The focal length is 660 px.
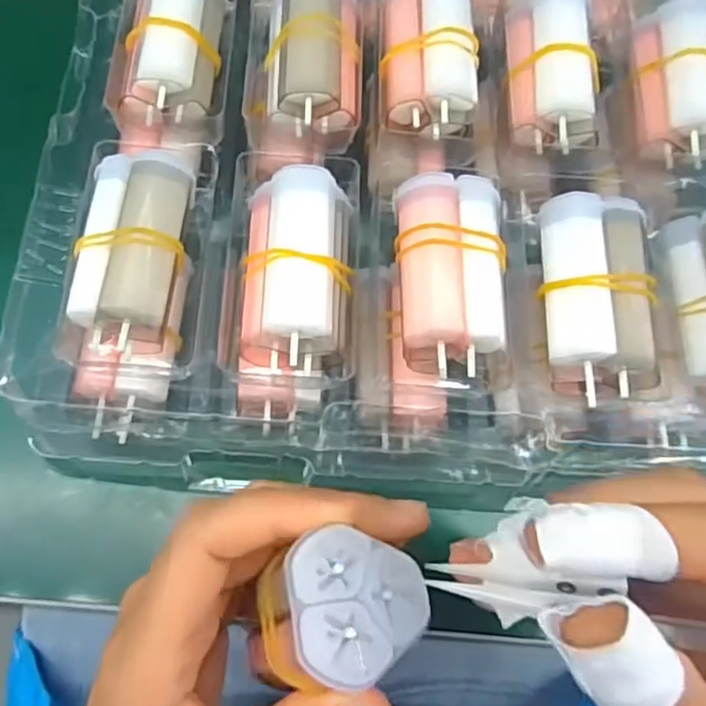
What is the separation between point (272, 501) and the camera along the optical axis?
17.6cm

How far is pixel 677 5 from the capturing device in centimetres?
27.1

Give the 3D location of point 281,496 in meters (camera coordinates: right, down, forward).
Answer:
(-0.020, 0.038, 0.178)

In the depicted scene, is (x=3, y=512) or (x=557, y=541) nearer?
(x=557, y=541)

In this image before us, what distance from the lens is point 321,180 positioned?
0.734ft

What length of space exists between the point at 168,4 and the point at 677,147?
0.21 m

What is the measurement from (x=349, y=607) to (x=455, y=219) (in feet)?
0.42

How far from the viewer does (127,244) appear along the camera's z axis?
0.20 metres

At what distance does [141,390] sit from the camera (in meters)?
0.23

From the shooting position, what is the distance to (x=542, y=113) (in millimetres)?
254

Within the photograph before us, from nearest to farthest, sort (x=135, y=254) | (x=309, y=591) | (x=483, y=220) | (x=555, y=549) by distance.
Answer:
(x=555, y=549), (x=309, y=591), (x=135, y=254), (x=483, y=220)

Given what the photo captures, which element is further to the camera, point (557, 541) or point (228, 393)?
point (228, 393)

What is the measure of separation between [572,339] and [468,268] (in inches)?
1.64

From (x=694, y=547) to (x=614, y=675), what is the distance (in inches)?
1.16

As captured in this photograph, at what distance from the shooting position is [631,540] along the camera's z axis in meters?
0.14

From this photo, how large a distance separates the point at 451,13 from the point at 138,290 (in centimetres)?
16.7

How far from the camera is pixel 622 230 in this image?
9.24 inches

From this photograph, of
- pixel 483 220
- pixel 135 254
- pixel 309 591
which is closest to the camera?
pixel 309 591

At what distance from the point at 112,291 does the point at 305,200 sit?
72mm

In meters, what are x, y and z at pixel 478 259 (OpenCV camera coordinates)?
(0.041, -0.032, 0.223)

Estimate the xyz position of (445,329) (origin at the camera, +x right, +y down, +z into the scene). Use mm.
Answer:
(29, -8, 214)

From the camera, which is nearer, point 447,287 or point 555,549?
point 555,549

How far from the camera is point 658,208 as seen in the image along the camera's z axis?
29.1 cm
